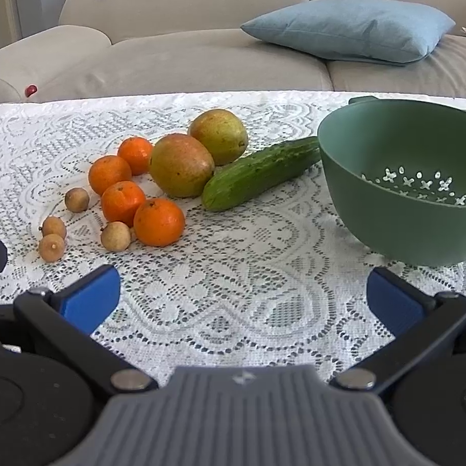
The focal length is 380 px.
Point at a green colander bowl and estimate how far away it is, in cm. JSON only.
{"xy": [427, 183], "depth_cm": 37.9}
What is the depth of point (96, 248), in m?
0.328
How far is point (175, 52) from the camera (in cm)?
90.9
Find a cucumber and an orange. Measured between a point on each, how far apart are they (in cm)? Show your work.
Cucumber: pixel (285, 160), depth ~ 38.7 cm
Orange: pixel (157, 220), depth ~ 31.3 cm
Difference in the image plane ~ 12.6 cm
Depth difference = 38.7 - 31.3 = 7.4 cm
Distance = sqrt(difference in the image plane**2 + depth difference**2) = sqrt(12.6**2 + 7.4**2) = 14.6 cm
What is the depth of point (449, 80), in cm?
71.0
